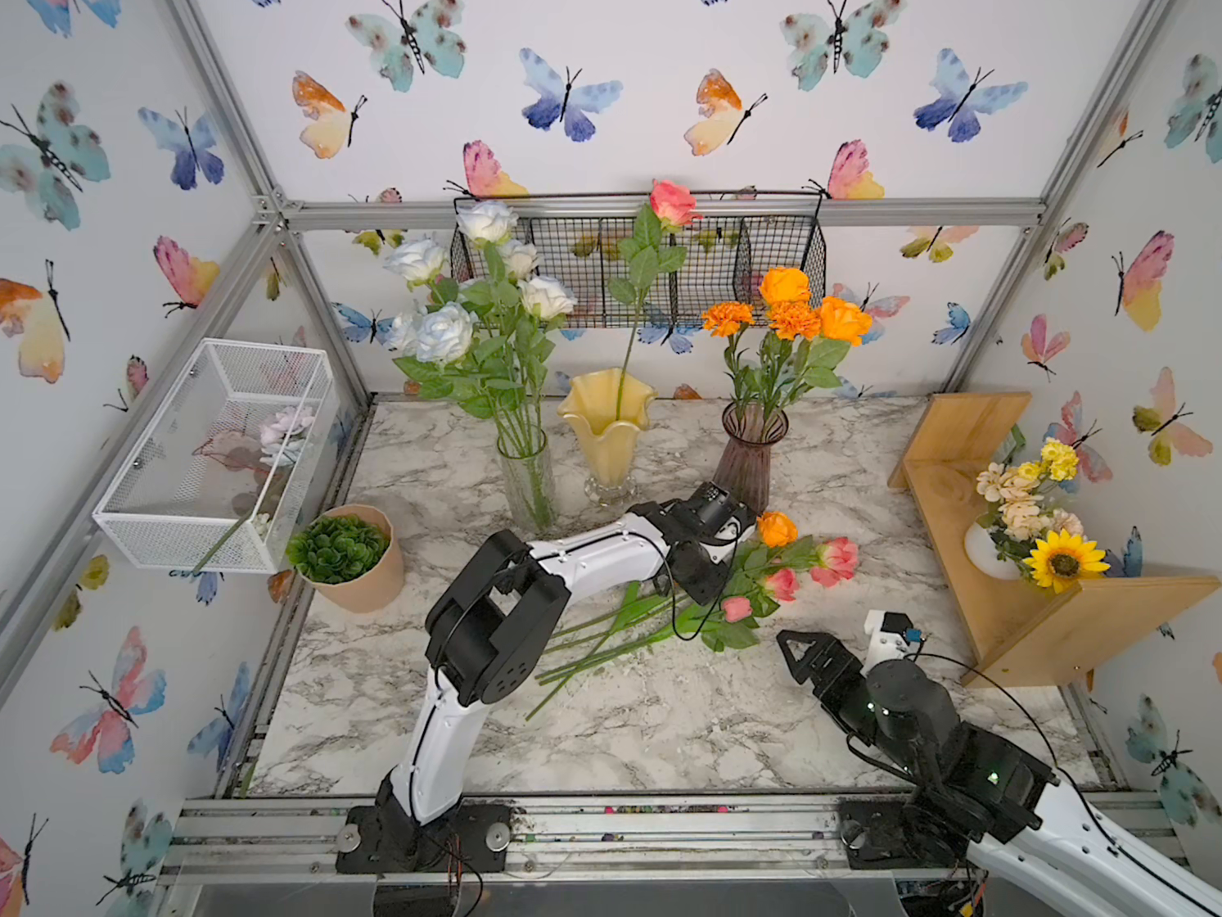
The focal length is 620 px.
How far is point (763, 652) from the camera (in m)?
0.905
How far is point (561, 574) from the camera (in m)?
0.552
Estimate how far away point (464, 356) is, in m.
0.787
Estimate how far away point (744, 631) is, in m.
0.913
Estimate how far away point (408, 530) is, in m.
1.049
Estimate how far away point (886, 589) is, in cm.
97.3
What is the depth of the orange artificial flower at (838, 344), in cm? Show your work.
Endpoints: (825, 388), (850, 299)
True size ≈ 12.0 cm
Size in the image = √((850 - 825)² + (388 - 299)²) = 92 px
Depth = focal length · true size / size in the image = 620 · 12.0 / 92 = 80.9 cm
